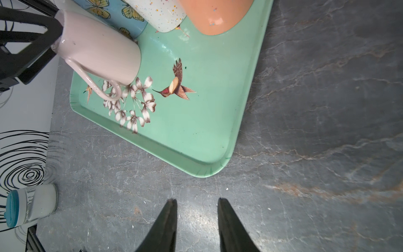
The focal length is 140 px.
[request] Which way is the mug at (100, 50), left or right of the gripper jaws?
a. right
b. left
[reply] b
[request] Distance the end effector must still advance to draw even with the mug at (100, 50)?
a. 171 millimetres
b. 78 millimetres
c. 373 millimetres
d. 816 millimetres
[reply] a
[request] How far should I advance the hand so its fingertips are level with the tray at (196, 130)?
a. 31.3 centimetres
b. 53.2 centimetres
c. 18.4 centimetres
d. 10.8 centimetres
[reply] d
